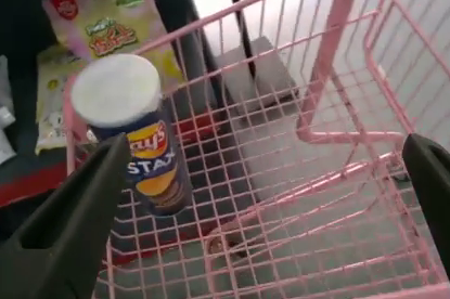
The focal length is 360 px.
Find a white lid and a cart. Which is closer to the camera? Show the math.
White lid: pixel (116, 87), depth ~ 27.6 cm
Cart: pixel (348, 233), depth ~ 94.1 cm
Compare the depths: 27.6 < 94.1
Answer: white lid
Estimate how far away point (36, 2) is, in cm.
67.2
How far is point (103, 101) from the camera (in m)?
0.270
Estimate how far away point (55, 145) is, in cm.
62.3
